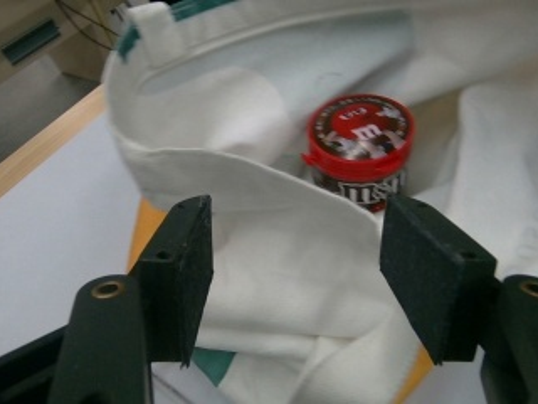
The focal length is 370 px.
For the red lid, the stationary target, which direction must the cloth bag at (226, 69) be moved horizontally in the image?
right

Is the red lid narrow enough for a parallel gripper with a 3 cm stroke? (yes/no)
no

